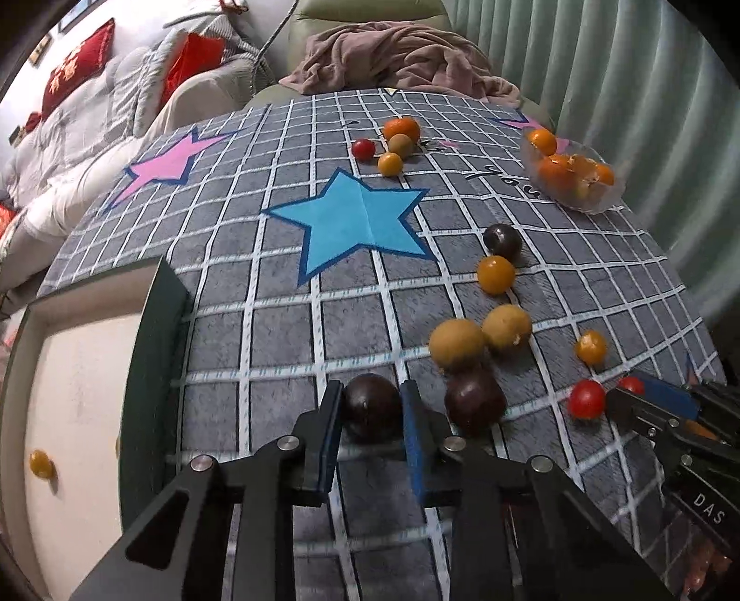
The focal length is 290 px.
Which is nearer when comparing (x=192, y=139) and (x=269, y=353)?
(x=269, y=353)

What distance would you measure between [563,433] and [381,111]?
0.436 m

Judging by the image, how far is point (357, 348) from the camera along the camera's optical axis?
142 mm

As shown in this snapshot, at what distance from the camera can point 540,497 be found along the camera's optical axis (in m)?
0.049

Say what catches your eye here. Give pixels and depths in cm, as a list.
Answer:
- blue star (355, 220): 20.1 cm
- tray (155, 369): 11.2 cm
- dark plum (371, 407): 10.4 cm

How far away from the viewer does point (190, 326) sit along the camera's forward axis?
146mm

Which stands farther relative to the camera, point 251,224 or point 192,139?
point 192,139

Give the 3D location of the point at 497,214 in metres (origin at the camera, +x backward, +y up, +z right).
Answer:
(-0.210, 0.071, 0.103)

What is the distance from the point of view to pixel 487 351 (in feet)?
0.462

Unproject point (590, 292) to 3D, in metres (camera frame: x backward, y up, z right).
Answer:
(-0.167, 0.008, 0.162)

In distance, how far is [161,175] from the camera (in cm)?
27.8

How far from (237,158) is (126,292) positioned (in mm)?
204

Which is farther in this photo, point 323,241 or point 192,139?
point 192,139

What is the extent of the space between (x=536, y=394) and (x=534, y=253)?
4.24 inches

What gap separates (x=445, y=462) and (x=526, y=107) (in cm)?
98.7

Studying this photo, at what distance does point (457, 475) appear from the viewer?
66mm

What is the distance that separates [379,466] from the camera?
0.108 meters

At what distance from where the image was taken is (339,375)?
0.133m
